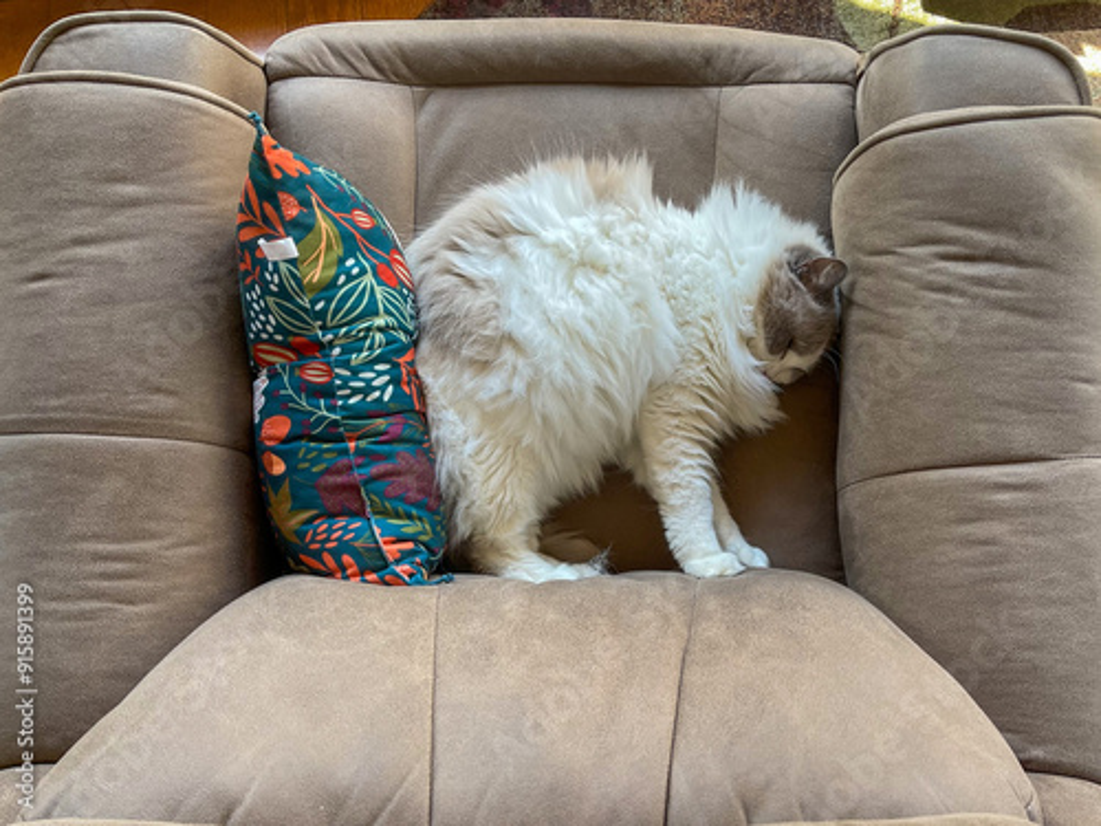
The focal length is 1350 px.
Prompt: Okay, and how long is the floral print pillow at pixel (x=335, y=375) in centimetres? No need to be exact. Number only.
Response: 41

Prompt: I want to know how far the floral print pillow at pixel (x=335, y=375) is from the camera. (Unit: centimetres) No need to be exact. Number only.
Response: 114

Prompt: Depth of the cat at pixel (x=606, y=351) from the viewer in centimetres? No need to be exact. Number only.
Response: 118

